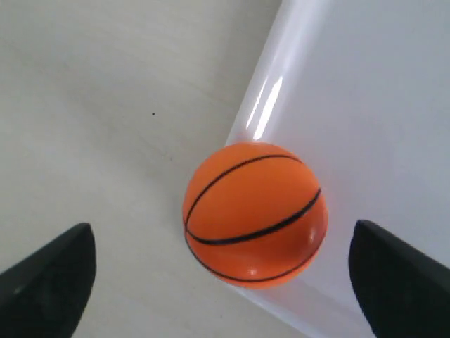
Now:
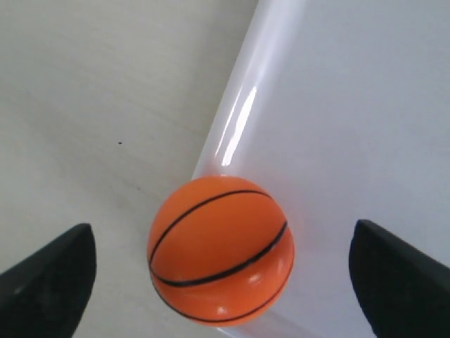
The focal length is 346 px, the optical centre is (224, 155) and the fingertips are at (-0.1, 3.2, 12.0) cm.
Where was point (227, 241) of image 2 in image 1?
[260, 204]
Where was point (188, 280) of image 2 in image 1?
[220, 239]
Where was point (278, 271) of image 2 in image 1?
[311, 237]
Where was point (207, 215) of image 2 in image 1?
[242, 177]
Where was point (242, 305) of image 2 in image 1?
[272, 268]
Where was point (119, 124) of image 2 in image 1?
[153, 96]
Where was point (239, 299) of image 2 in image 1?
[270, 261]
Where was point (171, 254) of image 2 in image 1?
[206, 214]
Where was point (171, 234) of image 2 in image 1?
[207, 194]
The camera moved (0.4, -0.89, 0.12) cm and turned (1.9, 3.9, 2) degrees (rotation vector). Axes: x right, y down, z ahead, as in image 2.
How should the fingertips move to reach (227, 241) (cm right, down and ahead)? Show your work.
Same point in image 1: (260, 204)
Lens distortion: small
Corrected for the turn = (260, 204) rotated by (-1.9, -3.9, -2) degrees = (238, 215)
Disparity in y = 215 - 241 = -26 px
Pixels from centre = 215 - 155 = 60 px
Depth = (focal length * move down - pixels from centre * move ahead) / disparity = (346 * (-0.89) - 60 * 0.12) / (-26) = (-307.94 - 7.2) / (-26) = -315.14 / (-26) = 12.1 cm
Right of the camera = (x - centre x) * depth / focal length = (227 - 224) * 12.1 / 346 = 0.1 cm
Down from the camera = (y - centre y) * depth / focal length = (241 - 155) * 12.1 / 346 = 3.0 cm
From the fingertips = (right, down, depth) - fingertips = (0.1, 3.0, 12.1) - (-0.1, 3.2, 12.0) = (0.2, -0.2, 0.1) cm
Between the fingers? yes
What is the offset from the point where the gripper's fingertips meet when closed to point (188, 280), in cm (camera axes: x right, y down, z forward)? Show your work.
Same point in image 1: (220, 239)
Lens distortion: small
Corrected for the turn = (220, 239) rotated by (-1.9, -3.9, -2) degrees = (199, 252)
Disparity in y = 252 - 280 = -28 px
Pixels from centre = 252 - 155 = 97 px
Depth = (focal length * move down - pixels from centre * move ahead) / disparity = (346 * (-0.89) - 97 * 0.12) / (-28) = (-307.94 - 11.64) / (-28) = -319.58 / (-28) = 11.4 cm
Right of the camera = (x - centre x) * depth / focal length = (188 - 224) * 11.4 / 346 = -1.2 cm
Down from the camera = (y - centre y) * depth / focal length = (280 - 155) * 11.4 / 346 = 4.1 cm
From the fingertips = (right, down, depth) - fingertips = (-1.2, 4.1, 11.4) - (-0.1, 3.2, 12.0) = (-1.1, 0.9, -0.6) cm
Between the fingers? yes
